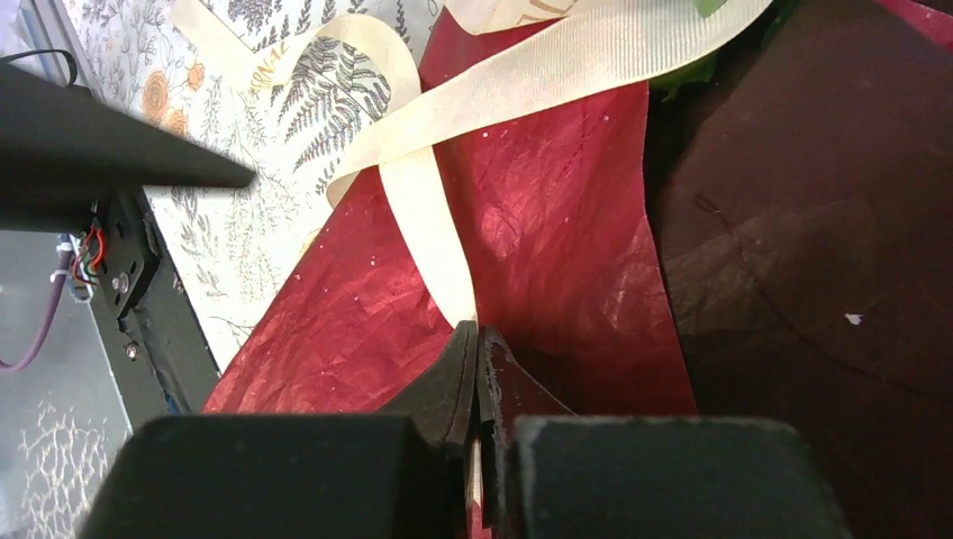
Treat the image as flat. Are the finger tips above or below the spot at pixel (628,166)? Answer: The finger tips appear below the spot at pixel (628,166) in the image.
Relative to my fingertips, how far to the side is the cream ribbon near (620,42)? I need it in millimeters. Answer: 35 mm right or so.
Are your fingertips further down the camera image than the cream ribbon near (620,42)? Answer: Yes.
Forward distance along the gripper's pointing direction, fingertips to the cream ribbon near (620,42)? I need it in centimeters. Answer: 3.9 cm ahead.
